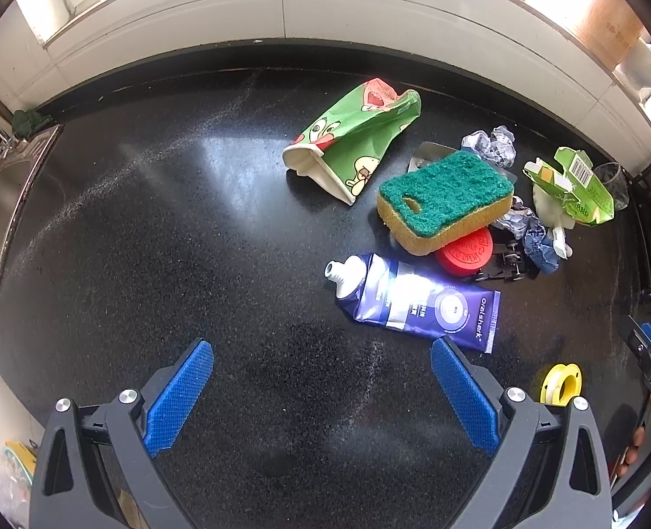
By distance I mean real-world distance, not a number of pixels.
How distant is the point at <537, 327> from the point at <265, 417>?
Around 30.7cm.
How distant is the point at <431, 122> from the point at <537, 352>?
Around 31.6cm.
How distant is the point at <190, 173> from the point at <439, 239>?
Around 27.3cm.
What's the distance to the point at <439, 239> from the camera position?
It's roughly 20.7cm from the lens.
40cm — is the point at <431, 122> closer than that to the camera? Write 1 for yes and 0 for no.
1
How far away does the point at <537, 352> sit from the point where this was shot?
Maybe 22.7cm.
